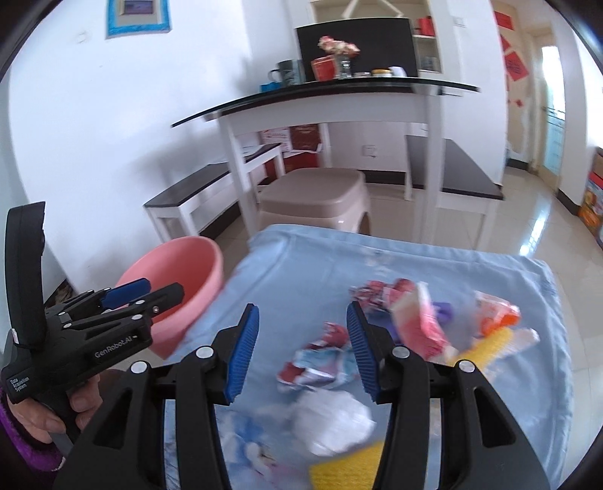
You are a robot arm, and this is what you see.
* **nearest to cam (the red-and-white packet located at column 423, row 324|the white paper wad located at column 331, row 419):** the white paper wad
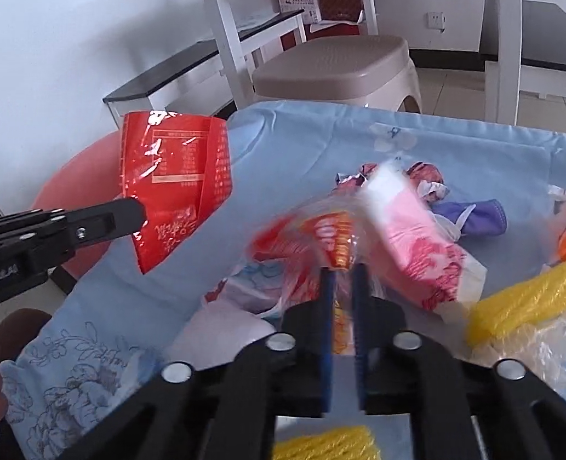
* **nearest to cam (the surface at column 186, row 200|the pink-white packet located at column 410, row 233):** the pink-white packet located at column 410, row 233
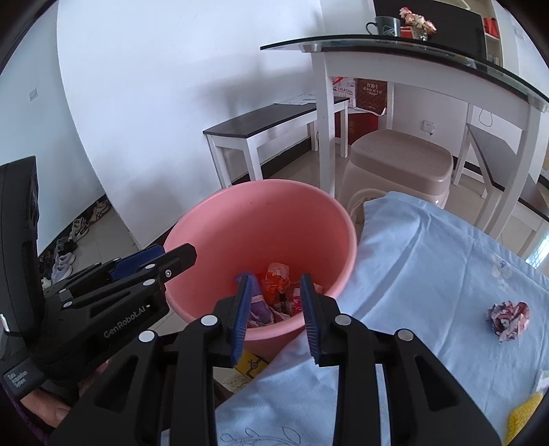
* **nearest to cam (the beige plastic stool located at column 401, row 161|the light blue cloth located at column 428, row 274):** the light blue cloth
